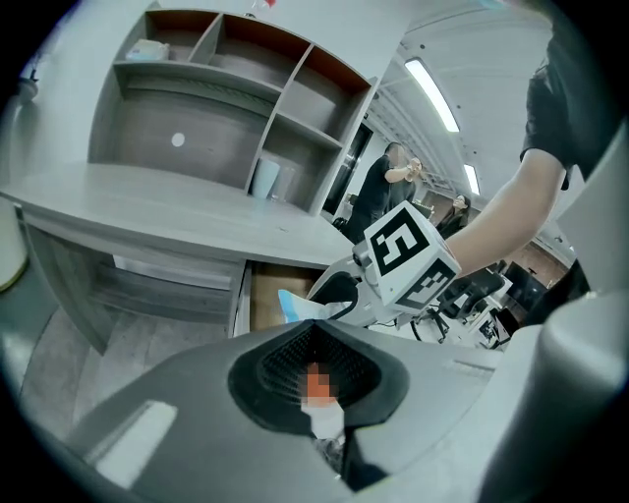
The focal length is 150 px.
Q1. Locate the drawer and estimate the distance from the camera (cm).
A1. 263,296, 30.7 cm

